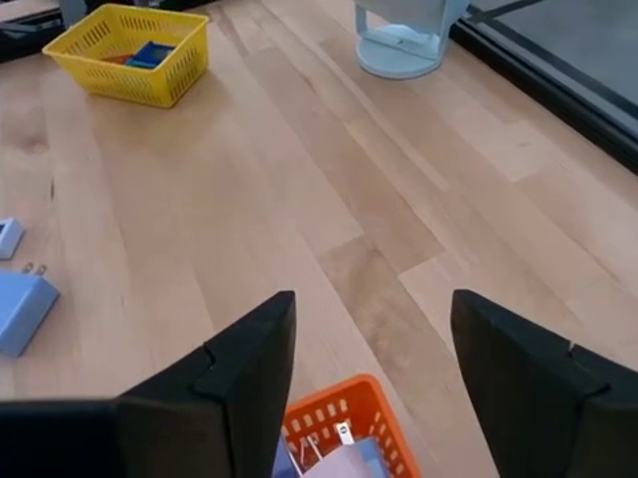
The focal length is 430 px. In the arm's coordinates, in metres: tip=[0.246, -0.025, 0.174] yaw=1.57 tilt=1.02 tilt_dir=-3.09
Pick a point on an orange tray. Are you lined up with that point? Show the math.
Orange tray: at (350, 402)
Going straight down, the gripper lands at: (382, 440)
Gap right in the picture ≈ -0.017 m
Gap up in the picture ≈ 0.021 m
Picture right, in the arm's axes = (cos(yaw), sin(yaw)) = (cos(1.57), sin(1.57)) = (0.001, 1.000)
Picture up, in the arm's axes = (-sin(yaw), cos(yaw)) = (-1.000, 0.001)
Move = gap right * picture right + gap up * picture up = -0.017 * (0.001, 1.000) + 0.021 * (-1.000, 0.001) = (-0.021, -0.017) m
Goal = tip + move = (0.246, -0.025) + (-0.021, -0.017) = (0.225, -0.042) m
Distance to move = sqrt((-0.021)^2 + (-0.017)^2) = 0.027 m
Lined up (within 0.02 m)? 0.027 >= 0.02, so no
